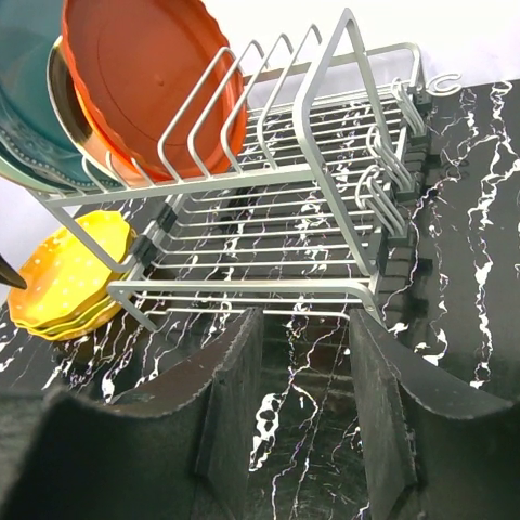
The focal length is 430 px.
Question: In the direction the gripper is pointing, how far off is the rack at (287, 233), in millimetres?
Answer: Roughly 307mm

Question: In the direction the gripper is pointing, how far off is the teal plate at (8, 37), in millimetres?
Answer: Roughly 253mm

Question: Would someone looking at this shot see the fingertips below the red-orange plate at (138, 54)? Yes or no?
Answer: Yes

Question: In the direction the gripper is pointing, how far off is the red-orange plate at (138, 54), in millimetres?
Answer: Roughly 264mm

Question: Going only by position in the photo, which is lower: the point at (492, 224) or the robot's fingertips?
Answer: The robot's fingertips

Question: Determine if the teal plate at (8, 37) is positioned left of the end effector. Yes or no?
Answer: Yes

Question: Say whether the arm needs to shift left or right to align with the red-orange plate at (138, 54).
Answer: Left

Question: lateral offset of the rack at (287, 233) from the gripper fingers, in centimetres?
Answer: Left: 2.6cm

